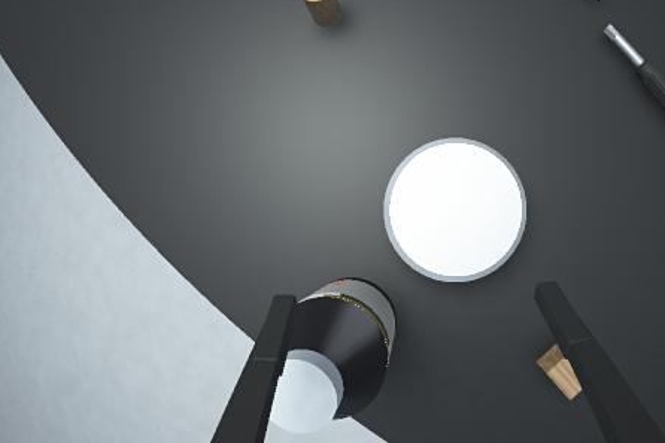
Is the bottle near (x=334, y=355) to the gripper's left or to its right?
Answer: left
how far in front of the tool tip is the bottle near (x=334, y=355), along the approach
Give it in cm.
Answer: 1.1 cm
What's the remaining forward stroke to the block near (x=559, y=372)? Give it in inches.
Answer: 2.5 in
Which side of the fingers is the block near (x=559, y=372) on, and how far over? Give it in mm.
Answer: right: 101 mm
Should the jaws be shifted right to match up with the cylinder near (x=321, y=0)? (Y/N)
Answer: N
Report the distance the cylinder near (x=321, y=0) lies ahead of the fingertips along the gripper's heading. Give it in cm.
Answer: 17.4 cm
